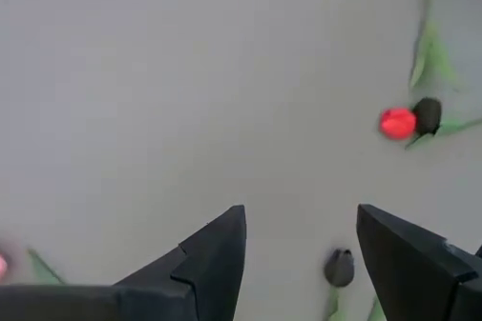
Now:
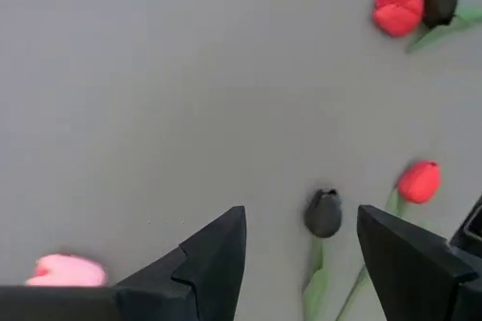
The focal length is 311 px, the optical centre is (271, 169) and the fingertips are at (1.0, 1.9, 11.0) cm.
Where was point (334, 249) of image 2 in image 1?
[348, 297]
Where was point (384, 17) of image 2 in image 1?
[387, 127]
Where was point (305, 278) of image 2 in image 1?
[324, 319]
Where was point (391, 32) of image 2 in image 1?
[393, 137]
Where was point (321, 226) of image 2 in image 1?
[338, 278]
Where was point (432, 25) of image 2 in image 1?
[423, 132]
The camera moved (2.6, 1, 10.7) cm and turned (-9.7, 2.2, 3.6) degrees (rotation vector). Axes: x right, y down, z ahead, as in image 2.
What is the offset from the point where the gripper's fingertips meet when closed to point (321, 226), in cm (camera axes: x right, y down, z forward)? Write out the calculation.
In image 1: (338, 278)
Lens distortion: small
Corrected for the turn = (338, 278) rotated by (9.7, -2.2, -3.6) degrees = (328, 217)
Parallax in y = 217 − 226 = -9 px, too small to triangulate
Depth by eye ≈ 27.7 cm
Right of the camera = (x − centre x) × depth / focal length = (321 − 271) × 27.7 / 311 = 4.5 cm
Down from the camera = (y − centre y) × depth / focal length = (226 − 169) × 27.7 / 311 = 5.1 cm
Offset = (right, down, depth) − fingertips = (4.5, 5.1, 27.7) − (1.0, 1.9, 11.0) = (3.5, 3.2, 16.7) cm
Between the fingers? no
